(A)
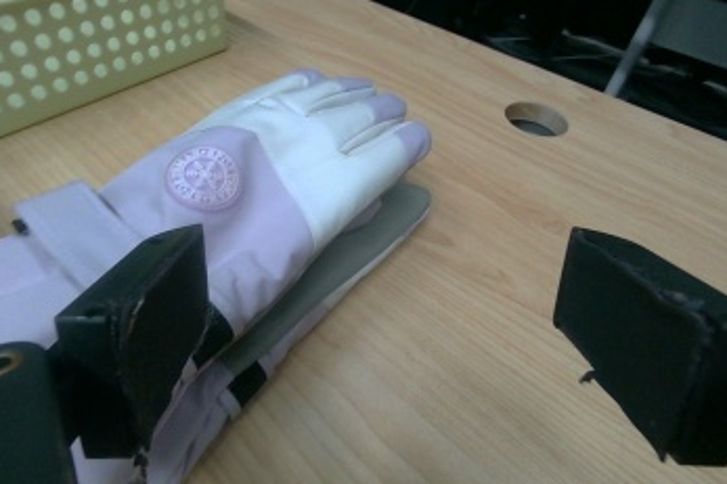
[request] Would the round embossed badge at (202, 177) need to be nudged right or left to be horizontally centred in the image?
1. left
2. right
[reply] 2
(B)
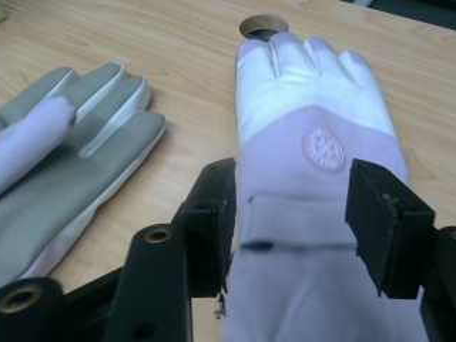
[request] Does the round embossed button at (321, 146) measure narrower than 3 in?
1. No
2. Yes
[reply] 2
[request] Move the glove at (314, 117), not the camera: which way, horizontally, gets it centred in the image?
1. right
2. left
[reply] 2
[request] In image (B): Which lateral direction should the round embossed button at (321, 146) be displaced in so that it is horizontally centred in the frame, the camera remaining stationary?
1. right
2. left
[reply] 2
